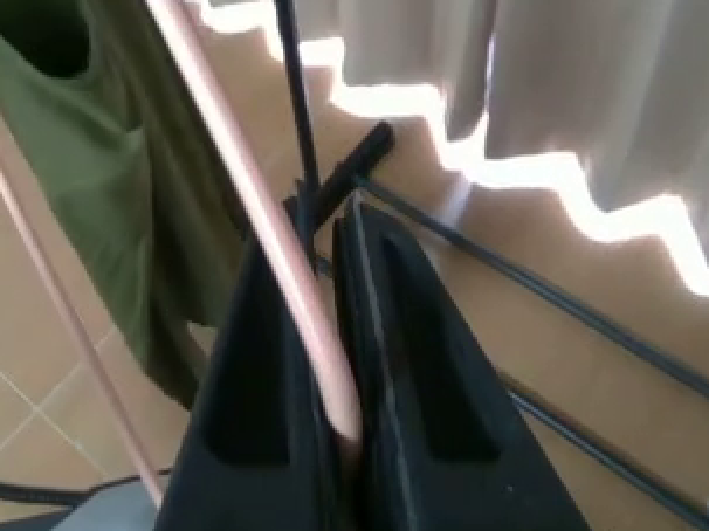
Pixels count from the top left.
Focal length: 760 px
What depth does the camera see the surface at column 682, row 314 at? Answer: 115 centimetres
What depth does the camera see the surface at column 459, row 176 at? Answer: 126 centimetres
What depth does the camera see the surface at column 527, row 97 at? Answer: 112 centimetres
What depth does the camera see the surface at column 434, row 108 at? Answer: 125 centimetres
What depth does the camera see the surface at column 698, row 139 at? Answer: 104 centimetres
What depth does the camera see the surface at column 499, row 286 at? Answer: 119 centimetres
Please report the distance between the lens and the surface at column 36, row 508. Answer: 107 centimetres
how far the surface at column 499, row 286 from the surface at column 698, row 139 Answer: 33 centimetres
